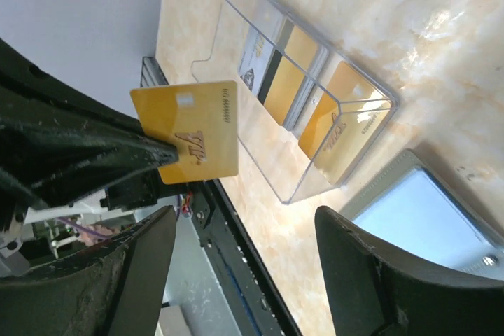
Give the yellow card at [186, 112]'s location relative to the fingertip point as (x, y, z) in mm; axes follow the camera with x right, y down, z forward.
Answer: [-32, -52, 15]
